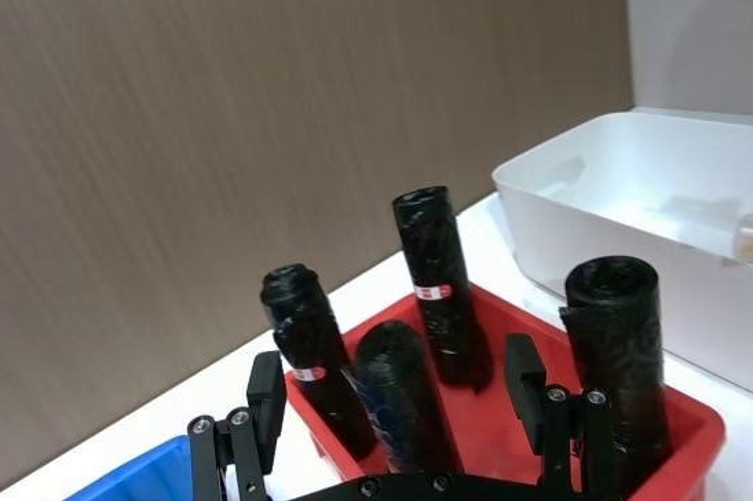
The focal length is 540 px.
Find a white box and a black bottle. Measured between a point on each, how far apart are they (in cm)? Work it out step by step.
White box: at (658, 189), depth ≈ 59.2 cm
Black bottle: at (300, 314), depth ≈ 35.5 cm
Offset across the image ≈ 37.0 cm
Depth offset = 59.2 - 35.5 = 23.7 cm
Distance = sqrt(offset across the image^2 + depth offset^2) = sqrt(37.0^2 + 23.7^2) = 43.9 cm
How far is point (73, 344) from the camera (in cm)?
49.4
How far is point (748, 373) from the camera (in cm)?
37.0
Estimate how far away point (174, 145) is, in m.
0.512
